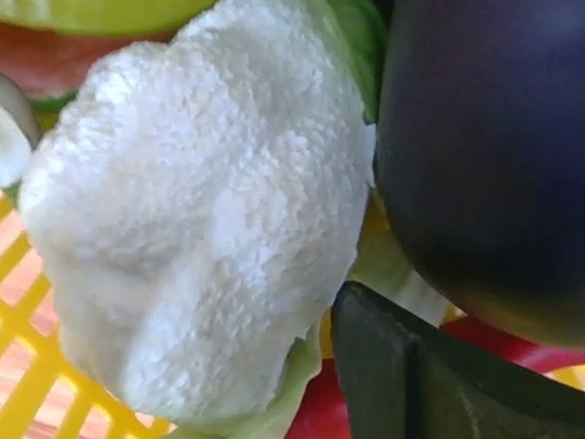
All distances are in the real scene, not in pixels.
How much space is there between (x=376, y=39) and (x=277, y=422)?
0.297 ft

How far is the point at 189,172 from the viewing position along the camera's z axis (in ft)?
0.460

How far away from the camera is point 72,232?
142 mm

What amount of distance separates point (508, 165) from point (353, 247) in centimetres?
4.4

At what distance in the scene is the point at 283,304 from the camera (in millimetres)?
144

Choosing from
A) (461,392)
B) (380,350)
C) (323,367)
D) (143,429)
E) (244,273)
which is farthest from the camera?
(143,429)

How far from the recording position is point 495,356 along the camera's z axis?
102mm

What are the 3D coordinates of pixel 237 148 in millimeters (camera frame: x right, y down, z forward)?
(-12, -15, 142)

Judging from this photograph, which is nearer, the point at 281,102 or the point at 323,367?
the point at 281,102

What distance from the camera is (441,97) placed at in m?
0.119

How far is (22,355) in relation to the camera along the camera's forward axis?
0.191 m

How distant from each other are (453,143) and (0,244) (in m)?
0.156

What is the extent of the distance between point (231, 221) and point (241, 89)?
0.098 feet

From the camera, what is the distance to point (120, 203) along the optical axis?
5.52 inches

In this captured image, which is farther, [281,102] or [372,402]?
[281,102]

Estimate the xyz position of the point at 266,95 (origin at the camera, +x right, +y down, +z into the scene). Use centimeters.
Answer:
(-0.6, -2.7, 14.7)

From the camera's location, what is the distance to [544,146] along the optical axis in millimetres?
112

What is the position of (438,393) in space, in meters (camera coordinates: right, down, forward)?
(0.019, 0.023, 0.092)

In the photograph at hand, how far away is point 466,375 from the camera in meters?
0.093

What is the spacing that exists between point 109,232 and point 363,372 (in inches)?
2.36

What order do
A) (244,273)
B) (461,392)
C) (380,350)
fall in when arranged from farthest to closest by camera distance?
(244,273) > (380,350) > (461,392)

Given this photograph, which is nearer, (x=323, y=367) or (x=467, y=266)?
(x=467, y=266)

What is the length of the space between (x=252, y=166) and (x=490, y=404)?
0.247ft
